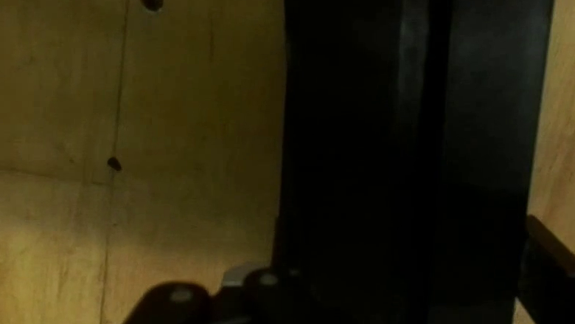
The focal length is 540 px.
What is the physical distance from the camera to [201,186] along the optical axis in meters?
0.236

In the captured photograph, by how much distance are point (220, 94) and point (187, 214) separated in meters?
0.056

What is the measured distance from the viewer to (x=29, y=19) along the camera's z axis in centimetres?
21.7

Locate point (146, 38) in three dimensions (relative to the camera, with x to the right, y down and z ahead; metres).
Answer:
(-0.056, -0.049, 0.218)

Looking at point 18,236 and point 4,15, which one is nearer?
point 4,15

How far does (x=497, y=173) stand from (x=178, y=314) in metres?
0.092

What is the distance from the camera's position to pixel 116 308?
0.838 feet

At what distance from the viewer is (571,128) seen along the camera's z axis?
0.223m

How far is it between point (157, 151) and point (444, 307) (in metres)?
0.135

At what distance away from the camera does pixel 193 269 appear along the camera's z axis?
0.814ft

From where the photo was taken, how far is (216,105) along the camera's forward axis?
22.5 cm

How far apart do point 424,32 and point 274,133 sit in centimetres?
9.9

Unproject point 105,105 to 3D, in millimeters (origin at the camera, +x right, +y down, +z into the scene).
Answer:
(-75, -23, 226)

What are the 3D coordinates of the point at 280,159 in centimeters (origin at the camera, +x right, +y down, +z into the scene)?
(-0.3, -0.1, 23.1)

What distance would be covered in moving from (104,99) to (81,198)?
0.046 metres

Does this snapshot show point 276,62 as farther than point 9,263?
No

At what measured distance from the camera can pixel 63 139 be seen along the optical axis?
0.231m

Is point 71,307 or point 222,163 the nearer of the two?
point 222,163

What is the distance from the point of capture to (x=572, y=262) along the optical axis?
13.0cm

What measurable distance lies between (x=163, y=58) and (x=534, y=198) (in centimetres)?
16.9

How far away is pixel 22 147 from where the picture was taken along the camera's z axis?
0.233m
